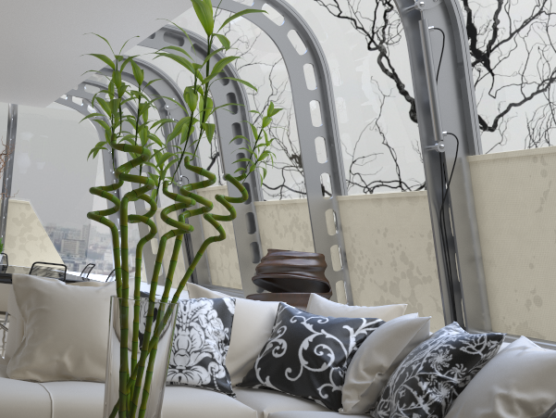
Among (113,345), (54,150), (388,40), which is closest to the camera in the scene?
(113,345)

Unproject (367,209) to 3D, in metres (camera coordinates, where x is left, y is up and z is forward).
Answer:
(-0.68, 0.00, 6.37)

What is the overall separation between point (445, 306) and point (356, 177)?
1565 mm

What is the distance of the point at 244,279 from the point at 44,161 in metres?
5.30

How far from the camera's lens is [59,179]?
12187 millimetres

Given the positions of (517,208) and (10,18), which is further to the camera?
(10,18)

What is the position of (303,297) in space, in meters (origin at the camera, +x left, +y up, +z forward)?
(-0.17, -0.60, 5.60)

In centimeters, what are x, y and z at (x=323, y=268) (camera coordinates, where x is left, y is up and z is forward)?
(-31, -41, 577)

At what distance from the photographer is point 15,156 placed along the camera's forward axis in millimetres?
11976

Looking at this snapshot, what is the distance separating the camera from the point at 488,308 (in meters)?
5.39

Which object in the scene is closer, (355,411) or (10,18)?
(355,411)

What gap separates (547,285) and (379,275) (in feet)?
5.52

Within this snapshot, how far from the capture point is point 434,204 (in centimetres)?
531

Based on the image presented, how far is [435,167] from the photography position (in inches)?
209

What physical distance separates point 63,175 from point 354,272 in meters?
6.79

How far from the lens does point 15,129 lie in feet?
38.9

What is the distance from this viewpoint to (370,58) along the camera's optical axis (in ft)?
20.2

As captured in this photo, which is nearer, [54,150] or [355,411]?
[355,411]

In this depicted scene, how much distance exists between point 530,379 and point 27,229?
34.3ft

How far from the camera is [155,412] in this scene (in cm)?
230

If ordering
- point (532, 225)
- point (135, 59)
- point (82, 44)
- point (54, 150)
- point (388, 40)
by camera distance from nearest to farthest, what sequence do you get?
1. point (532, 225)
2. point (388, 40)
3. point (82, 44)
4. point (135, 59)
5. point (54, 150)

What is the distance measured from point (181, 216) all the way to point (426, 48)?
3.10 metres

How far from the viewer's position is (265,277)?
5683mm
